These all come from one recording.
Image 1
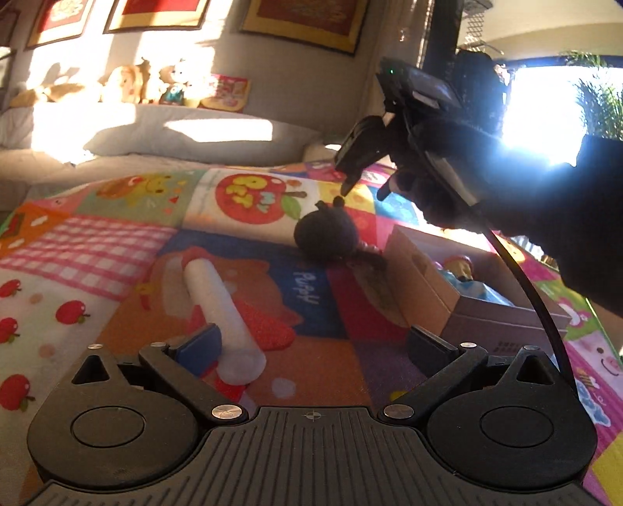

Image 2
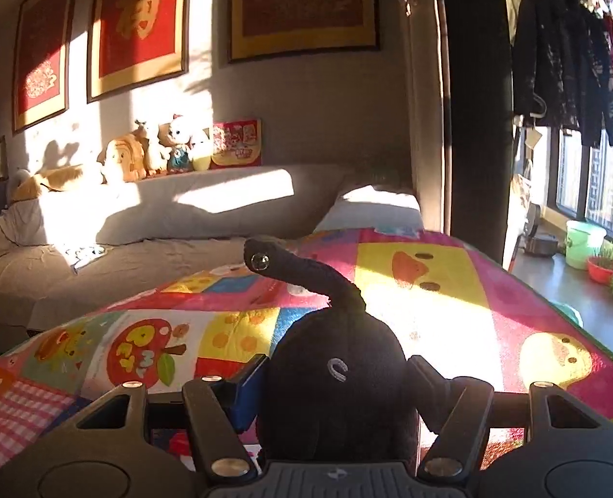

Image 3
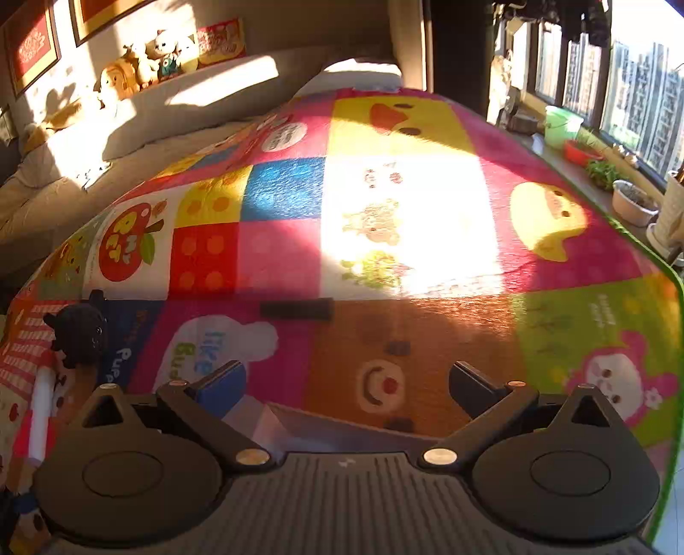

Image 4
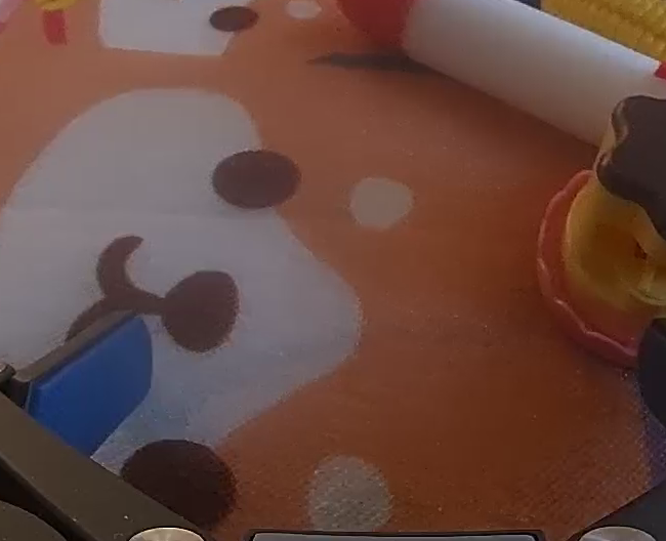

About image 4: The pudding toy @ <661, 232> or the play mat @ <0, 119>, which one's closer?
the pudding toy
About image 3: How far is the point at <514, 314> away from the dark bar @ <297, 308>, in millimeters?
221 mm
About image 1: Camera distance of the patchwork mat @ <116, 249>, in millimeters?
268 mm
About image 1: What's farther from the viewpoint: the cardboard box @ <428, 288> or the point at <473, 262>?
the point at <473, 262>
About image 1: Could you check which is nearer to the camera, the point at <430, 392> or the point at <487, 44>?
the point at <430, 392>
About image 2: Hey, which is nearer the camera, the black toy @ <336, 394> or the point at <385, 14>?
the black toy @ <336, 394>
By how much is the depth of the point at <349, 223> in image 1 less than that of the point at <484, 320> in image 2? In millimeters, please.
71 mm
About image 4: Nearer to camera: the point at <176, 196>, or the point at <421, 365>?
the point at <421, 365>
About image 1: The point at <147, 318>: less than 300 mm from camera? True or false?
true
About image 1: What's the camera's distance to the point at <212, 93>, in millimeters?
1361 mm
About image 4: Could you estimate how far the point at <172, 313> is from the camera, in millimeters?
170 mm
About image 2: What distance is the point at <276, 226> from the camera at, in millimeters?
1413 mm
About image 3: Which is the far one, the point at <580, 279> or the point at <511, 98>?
the point at <511, 98>
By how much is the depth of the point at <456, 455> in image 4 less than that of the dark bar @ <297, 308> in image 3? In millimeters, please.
178 mm
